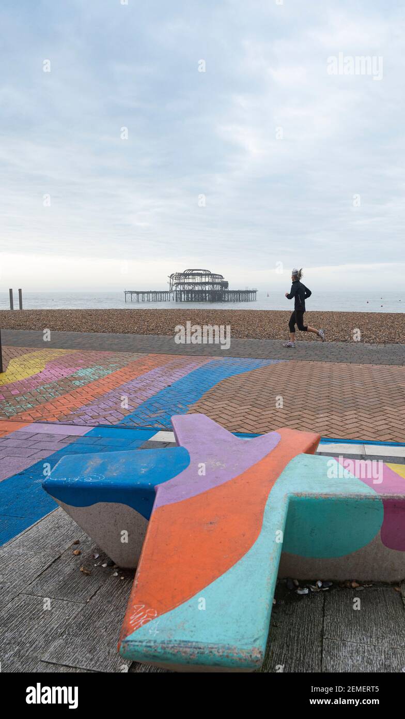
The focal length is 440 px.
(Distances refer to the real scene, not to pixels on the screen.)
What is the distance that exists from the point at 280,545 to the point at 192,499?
0.58 m

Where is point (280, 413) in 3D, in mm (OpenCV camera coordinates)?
(1076, 742, 6012)

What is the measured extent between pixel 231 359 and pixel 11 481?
6.41 meters

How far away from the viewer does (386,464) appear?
122 inches

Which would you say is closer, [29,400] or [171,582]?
[171,582]

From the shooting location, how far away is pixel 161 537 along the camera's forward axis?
217 cm

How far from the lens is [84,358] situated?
10.0 metres

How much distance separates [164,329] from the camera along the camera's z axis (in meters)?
16.2

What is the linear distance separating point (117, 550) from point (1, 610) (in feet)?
2.28

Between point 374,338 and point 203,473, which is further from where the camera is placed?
point 374,338

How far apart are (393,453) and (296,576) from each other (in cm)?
239

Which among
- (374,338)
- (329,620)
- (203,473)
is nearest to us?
(329,620)

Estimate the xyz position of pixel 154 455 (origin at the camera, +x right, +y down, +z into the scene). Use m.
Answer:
(-0.34, 0.68, 3.07)

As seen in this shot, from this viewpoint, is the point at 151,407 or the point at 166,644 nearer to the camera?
the point at 166,644

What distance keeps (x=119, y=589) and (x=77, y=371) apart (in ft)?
21.4

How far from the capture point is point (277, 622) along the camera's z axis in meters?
2.33

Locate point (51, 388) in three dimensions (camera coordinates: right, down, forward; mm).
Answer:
(-2590, 493, 7523)

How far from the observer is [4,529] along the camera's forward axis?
321cm

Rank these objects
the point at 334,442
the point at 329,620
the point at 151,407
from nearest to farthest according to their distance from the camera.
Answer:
the point at 329,620 → the point at 334,442 → the point at 151,407

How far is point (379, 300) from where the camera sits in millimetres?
63094

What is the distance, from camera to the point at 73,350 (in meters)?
11.0

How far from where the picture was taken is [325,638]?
2.21 metres

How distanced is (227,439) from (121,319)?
18.3 meters
